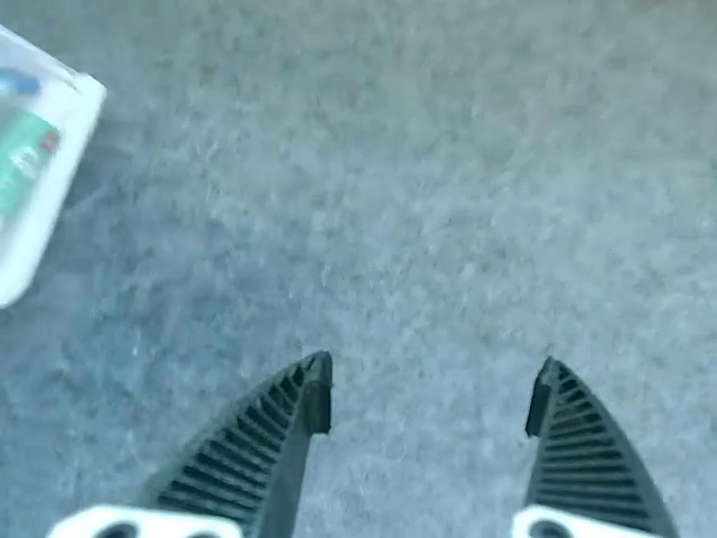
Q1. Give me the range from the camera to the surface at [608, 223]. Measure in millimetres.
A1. 256 millimetres

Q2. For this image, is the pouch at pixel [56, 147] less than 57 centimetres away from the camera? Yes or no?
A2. yes

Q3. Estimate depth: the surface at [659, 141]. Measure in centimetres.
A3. 27.8 centimetres

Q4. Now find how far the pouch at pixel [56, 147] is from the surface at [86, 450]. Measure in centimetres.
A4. 13.7 centimetres

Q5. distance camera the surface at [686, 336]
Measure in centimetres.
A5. 23.8 centimetres

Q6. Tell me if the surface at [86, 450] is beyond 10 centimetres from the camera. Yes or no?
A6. yes

